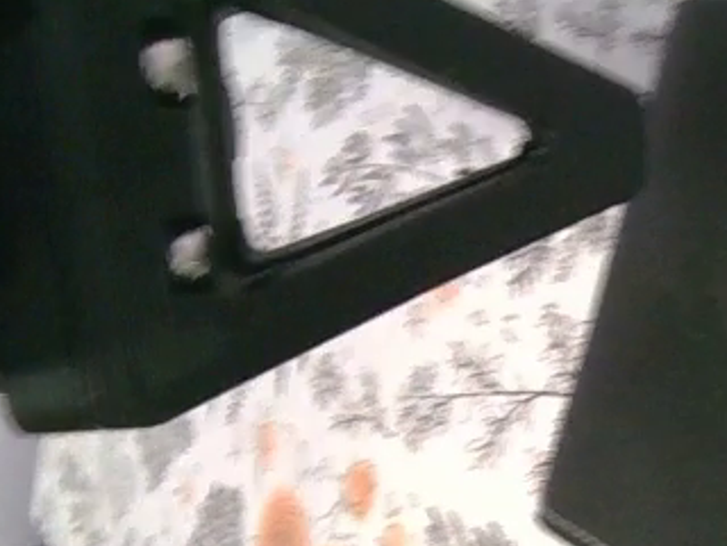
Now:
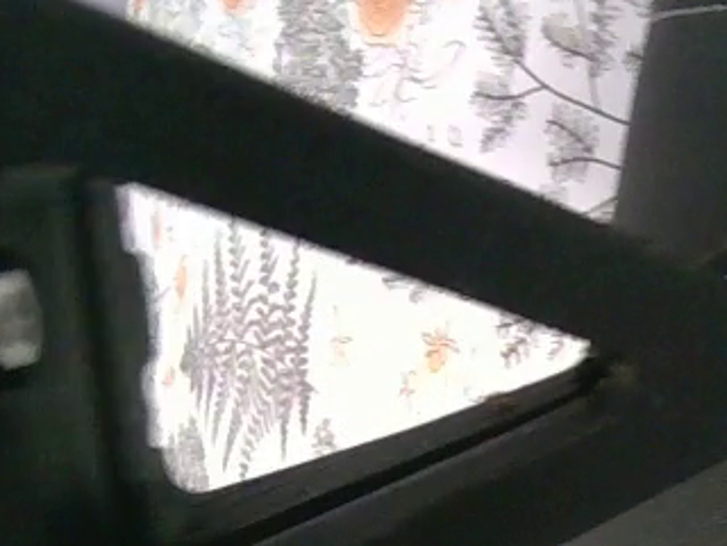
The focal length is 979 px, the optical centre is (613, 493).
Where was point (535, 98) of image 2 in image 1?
hidden
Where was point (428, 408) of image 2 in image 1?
[436, 333]
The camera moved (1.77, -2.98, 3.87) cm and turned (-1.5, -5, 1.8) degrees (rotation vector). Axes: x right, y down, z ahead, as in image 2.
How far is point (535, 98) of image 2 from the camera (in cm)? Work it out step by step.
Same point in image 1: hidden, so can't triangulate
Estimated depth ≈ 19.7 cm
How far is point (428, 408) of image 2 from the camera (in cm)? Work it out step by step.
Same point in image 1: (436, 333)
Lens distortion: small
With the camera's turn undone = (436, 333) rotated by (1.5, 5, -1.8) degrees = (517, 313)
Shift in y = 313 - 408 = -95 px
Pixels from centre = 313 - 493 = -180 px
Depth = (focal length * move down - pixels from centre * move ahead) / shift = (979 * (-2.98) - (-180) * 3.87) / (-95) = (-2917.42 - (-696.6)) / (-95) = -2220.82 / (-95) = 23.4 cm
